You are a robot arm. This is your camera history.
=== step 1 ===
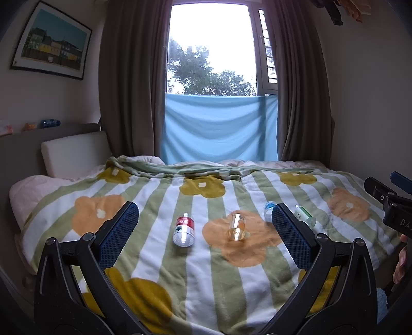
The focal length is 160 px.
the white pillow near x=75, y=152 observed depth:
76.1 cm
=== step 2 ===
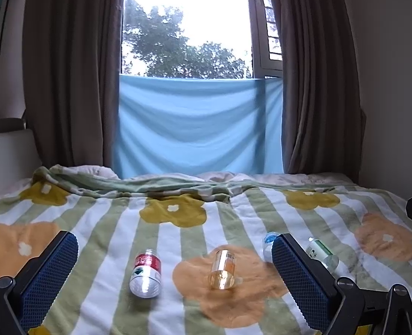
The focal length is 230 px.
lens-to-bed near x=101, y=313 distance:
34.7 cm
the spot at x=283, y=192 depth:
92.4 cm
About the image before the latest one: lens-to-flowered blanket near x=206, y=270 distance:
33.7 cm
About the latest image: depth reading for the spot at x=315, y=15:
113.2 cm
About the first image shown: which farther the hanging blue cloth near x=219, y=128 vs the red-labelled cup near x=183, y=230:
the hanging blue cloth
